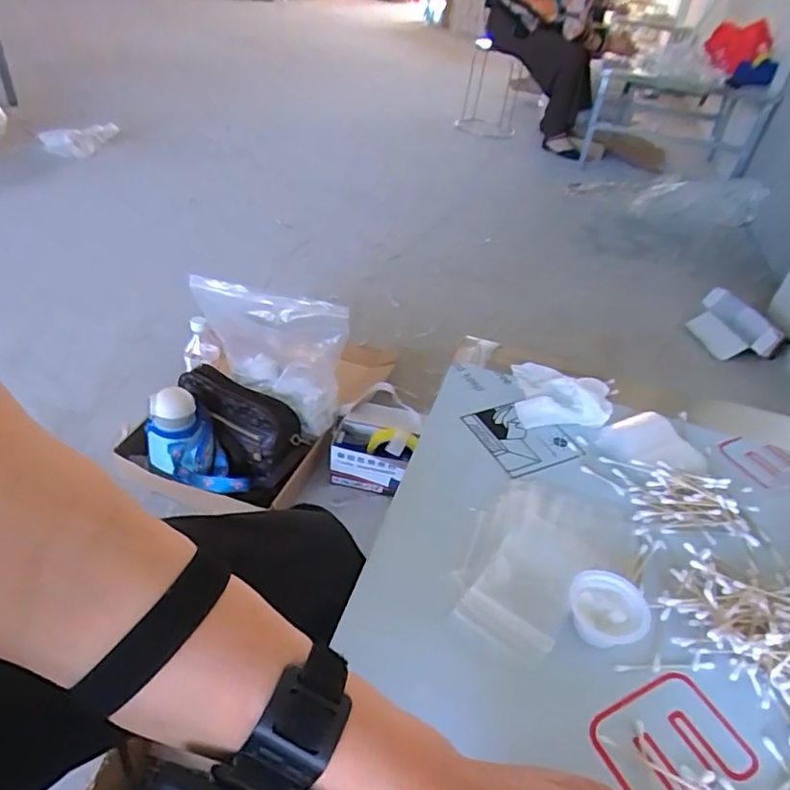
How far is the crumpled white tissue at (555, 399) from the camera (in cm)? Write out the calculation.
Edge pixels: (514, 405), (612, 404)
Real span ~ 10.3 cm
Apparent span = sqrt((612 - 514)**2 + (405 - 404)**2) = 98 px
Focal length ~ 570 px
Distance = focal length * real span / apparent span = 570 * 10.3 / 98 = 59.9 cm
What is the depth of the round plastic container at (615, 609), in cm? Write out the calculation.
Edge pixels: (569, 608), (649, 608)
Real span ~ 5.8 cm
Apparent span = 649 - 569 = 80 px
Distance = focal length * real span / apparent span = 570 * 5.8 / 80 = 41.3 cm
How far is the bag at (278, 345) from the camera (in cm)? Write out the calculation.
Edge pixels: (189, 289), (348, 322)
Real span ~ 29.6 cm
Apparent span = sqrt((348 - 189)**2 + (322 - 289)**2) = 162 px
Distance = focal length * real span / apparent span = 570 * 29.6 / 162 = 104.1 cm
